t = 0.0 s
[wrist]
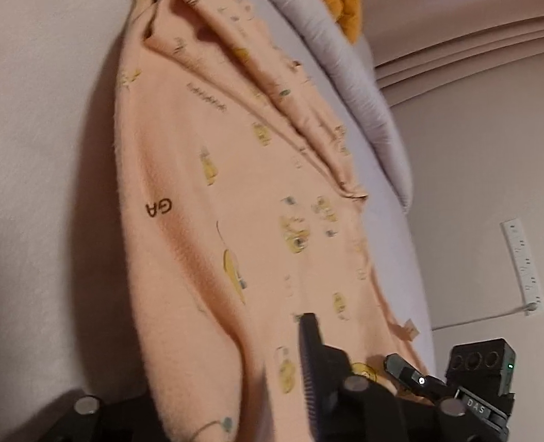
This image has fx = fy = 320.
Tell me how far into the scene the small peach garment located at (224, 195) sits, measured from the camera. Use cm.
Along the camera's viewing axis, the small peach garment located at (224, 195) is 16.0 cm out.

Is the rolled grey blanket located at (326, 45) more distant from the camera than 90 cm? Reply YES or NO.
NO

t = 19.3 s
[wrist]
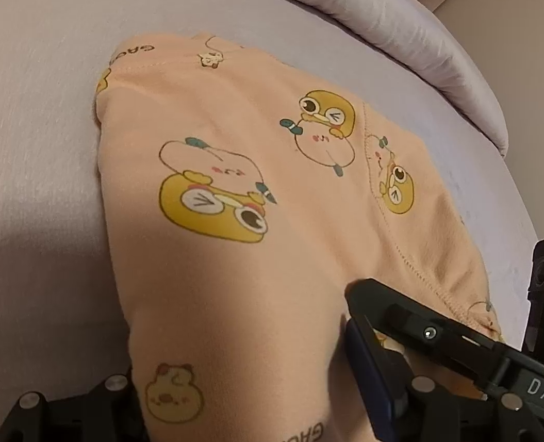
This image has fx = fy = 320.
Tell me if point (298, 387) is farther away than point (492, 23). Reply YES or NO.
NO

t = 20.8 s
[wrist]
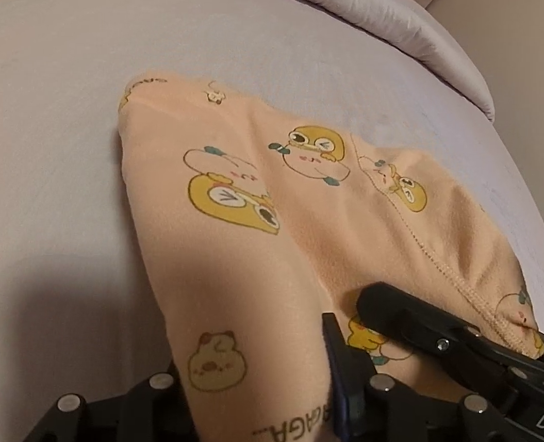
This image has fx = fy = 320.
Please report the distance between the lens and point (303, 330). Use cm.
The z-distance from the camera to point (303, 330) is 8.0 cm.

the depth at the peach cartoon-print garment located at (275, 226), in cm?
The peach cartoon-print garment located at (275, 226) has a depth from the camera of 10.3 cm.

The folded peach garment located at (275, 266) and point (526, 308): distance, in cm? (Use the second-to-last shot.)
Point (526, 308) lies at a distance from the folded peach garment located at (275, 266) of about 41.4 cm.

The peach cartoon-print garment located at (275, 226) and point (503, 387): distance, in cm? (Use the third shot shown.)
distance from the peach cartoon-print garment located at (275, 226) to point (503, 387) is roughly 9.6 cm

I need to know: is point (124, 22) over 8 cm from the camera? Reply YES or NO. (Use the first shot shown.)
YES

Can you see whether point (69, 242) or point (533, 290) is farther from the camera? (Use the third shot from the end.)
Between point (69, 242) and point (533, 290), the one lying at greater depth is point (533, 290).

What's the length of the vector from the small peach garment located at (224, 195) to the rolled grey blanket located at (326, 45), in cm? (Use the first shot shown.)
The distance of the small peach garment located at (224, 195) from the rolled grey blanket located at (326, 45) is about 52.3 cm.

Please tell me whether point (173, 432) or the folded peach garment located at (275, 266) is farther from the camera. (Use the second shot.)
Comparing how far point (173, 432) and the folded peach garment located at (275, 266) are from the camera, the farther is the folded peach garment located at (275, 266).

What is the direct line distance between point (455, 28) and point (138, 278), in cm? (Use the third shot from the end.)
Measured point to point, point (455, 28) and point (138, 278) are 173.5 cm apart.

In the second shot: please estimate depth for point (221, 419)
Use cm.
Point (221, 419) lies at roughly 6.3 cm from the camera.

